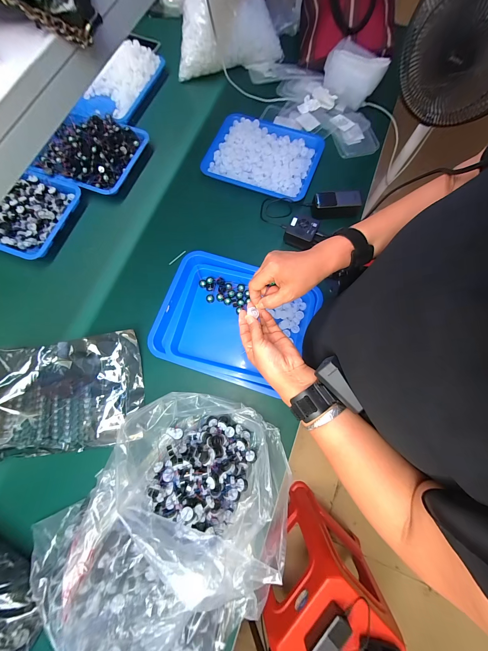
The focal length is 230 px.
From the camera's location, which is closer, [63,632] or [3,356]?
[63,632]

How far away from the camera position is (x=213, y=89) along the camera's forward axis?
766mm

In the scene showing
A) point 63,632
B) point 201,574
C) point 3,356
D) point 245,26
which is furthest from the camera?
point 245,26

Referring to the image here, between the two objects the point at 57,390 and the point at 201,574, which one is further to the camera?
the point at 57,390

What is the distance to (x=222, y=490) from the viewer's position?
1.492ft

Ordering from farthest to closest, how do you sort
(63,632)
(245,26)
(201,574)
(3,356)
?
(245,26) > (3,356) > (63,632) > (201,574)

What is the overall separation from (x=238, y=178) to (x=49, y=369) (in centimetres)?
71.0

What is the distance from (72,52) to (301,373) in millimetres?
462

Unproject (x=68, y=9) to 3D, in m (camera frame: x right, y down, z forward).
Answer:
(-0.179, -0.322, 0.237)

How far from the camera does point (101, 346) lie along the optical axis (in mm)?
569

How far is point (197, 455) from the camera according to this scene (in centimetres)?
47.6

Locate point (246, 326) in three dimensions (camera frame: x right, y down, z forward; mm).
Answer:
(5, 1, 403)

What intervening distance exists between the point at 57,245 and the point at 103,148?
306 mm

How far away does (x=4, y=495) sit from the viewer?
0.562 m

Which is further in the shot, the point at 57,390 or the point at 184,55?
the point at 184,55

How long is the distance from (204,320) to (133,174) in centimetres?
52.9

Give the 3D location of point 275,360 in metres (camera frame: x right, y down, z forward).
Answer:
(0.045, 0.049, 0.329)

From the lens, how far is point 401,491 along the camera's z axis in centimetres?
24.0

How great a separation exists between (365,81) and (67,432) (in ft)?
4.095

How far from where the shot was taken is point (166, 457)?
49.8 cm

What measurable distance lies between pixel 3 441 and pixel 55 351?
208 mm

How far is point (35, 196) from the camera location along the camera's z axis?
0.668 meters

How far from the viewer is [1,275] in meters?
0.608
